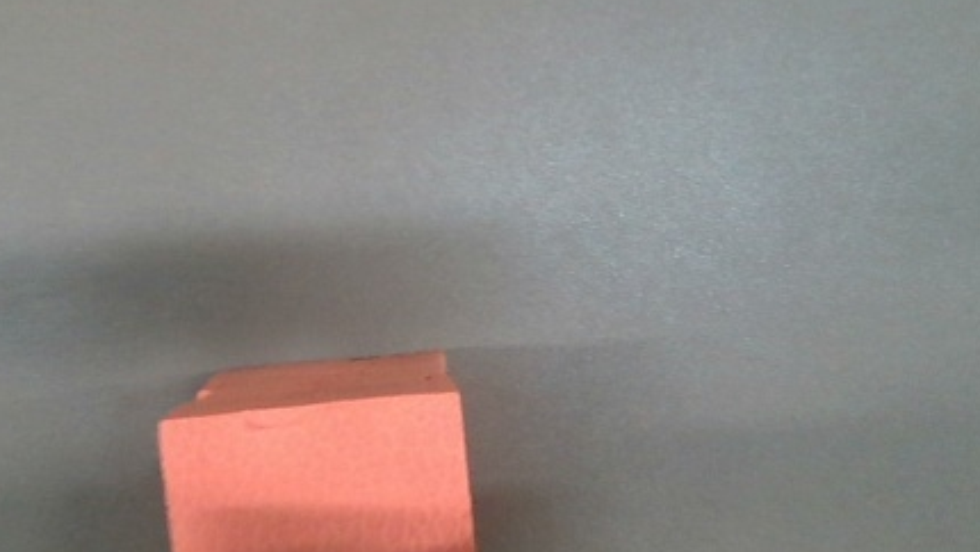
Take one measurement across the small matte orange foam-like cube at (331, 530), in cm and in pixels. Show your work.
Physical size ≈ 5.9 cm
Endpoints: (172, 547), (471, 516)
Size in the image = sqrt((471 - 172)^2 + (547 - 516)^2) = 301 px
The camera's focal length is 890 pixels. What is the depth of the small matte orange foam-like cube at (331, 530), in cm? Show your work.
Distance = focal length * physical size / size in the image = 890 * 5.9 / 301 = 17.4 cm
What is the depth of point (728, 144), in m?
0.22
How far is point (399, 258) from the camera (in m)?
0.23
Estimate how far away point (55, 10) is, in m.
0.23
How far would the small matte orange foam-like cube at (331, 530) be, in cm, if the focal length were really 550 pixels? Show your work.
Distance = focal length * physical size / size in the image = 550 * 5.9 / 301 = 10.8 cm
